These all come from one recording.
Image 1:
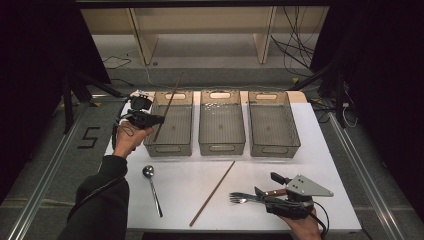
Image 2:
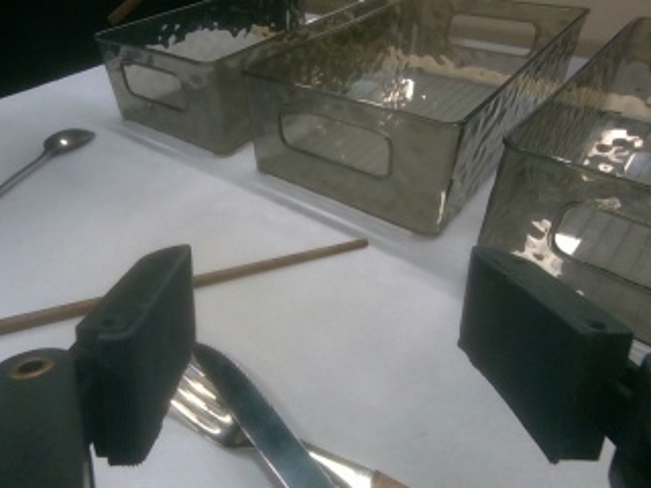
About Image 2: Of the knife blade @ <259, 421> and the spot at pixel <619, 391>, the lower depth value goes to the spot at pixel <619, 391>.
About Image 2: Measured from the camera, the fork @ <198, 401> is 19.2 centimetres away.
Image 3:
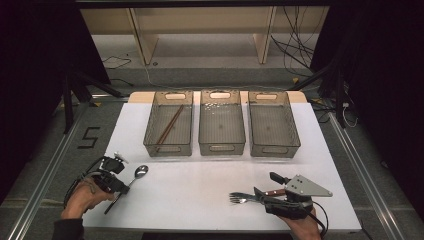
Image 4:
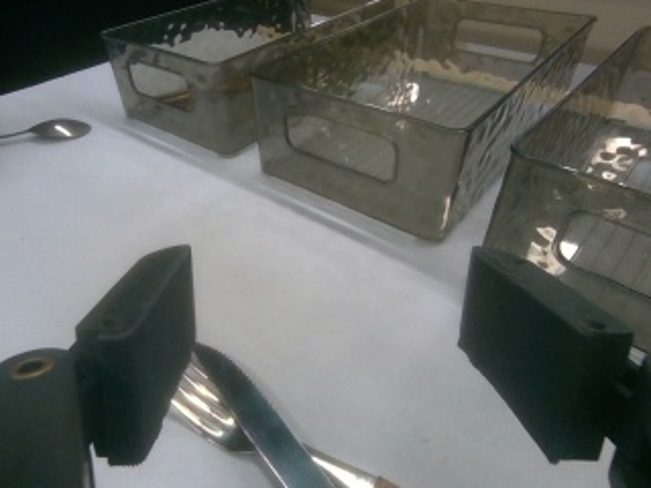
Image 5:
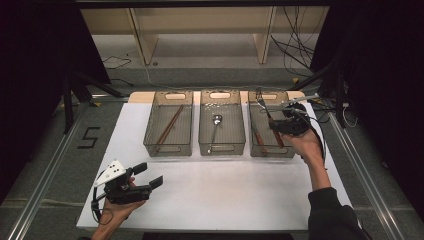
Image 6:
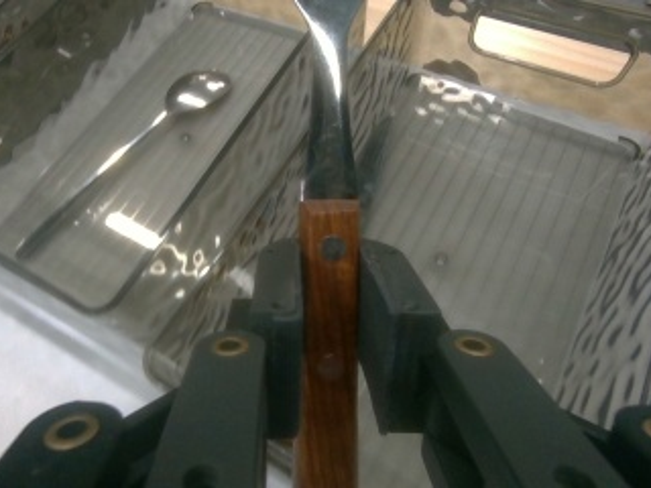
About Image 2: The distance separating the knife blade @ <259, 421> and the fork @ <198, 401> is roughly 3.5 centimetres.
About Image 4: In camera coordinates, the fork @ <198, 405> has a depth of 19.2 centimetres.
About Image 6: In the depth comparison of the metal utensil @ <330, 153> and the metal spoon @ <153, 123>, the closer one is the metal utensil.
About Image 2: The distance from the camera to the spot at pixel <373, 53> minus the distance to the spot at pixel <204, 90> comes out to 11.1 centimetres.
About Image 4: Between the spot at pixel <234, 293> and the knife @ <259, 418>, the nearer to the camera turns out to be the knife @ <259, 418>.
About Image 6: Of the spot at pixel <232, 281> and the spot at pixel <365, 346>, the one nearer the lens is the spot at pixel <365, 346>.
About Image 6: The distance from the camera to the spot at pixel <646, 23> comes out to 23.9 centimetres.
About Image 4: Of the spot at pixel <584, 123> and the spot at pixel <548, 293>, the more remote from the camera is the spot at pixel <584, 123>.
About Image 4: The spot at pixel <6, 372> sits 5.5 centimetres from the camera.
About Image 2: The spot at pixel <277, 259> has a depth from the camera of 26.2 centimetres.
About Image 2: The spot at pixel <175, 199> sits 31.2 centimetres from the camera.
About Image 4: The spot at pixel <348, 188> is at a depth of 29.0 centimetres.
